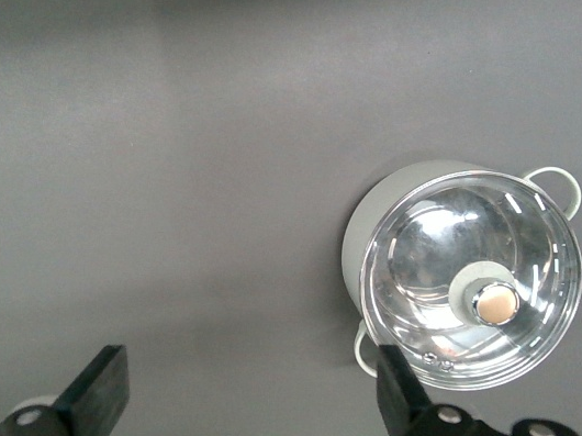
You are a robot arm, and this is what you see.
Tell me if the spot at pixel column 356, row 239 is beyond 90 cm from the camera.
no
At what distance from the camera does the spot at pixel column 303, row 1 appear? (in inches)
The spot at pixel column 303, row 1 sits about 20.9 in away.
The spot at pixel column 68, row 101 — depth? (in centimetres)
About 54.0 cm from the camera.
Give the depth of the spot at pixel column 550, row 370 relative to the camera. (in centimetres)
About 64.2 cm from the camera.
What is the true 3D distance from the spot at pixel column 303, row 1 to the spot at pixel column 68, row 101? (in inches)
The distance is about 13.0 in.
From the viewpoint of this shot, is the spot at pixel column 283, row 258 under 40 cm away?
no
